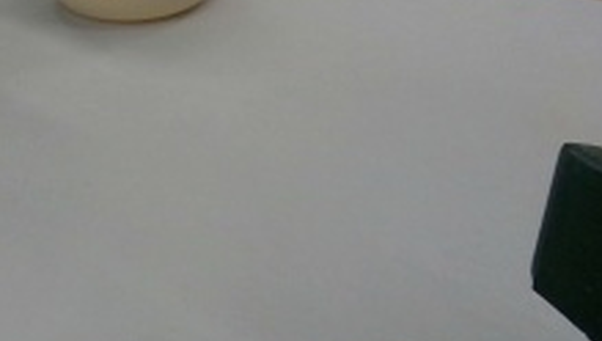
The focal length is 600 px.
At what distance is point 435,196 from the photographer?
229mm

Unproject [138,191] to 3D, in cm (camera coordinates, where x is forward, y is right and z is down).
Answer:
(21.6, -6.0, 0.8)

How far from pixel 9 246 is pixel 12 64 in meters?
0.135

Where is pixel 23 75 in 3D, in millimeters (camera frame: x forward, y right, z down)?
(277, -137, -47)

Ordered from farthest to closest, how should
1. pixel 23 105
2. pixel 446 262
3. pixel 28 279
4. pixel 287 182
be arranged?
pixel 23 105 → pixel 287 182 → pixel 446 262 → pixel 28 279

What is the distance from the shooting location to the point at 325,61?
307mm

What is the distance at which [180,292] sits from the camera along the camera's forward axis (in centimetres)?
18.0

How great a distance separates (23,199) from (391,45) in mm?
205

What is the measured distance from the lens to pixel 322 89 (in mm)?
285

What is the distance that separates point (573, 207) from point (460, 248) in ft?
0.391

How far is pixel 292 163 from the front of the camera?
237 millimetres

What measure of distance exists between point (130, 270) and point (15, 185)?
0.216ft

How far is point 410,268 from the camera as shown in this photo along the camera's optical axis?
0.198 metres

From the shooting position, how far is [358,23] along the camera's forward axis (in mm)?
349

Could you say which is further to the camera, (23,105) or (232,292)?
(23,105)

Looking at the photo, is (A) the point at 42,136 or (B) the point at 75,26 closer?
(A) the point at 42,136

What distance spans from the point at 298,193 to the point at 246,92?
7.5 centimetres

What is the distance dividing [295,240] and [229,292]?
3.2 cm

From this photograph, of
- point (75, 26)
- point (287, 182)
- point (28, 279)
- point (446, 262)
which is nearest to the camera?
point (28, 279)

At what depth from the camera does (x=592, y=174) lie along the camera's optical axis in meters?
0.088

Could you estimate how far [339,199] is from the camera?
0.222 meters

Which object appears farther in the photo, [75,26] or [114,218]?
[75,26]

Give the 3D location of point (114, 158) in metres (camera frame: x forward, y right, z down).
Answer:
(0.230, -0.075, -0.005)
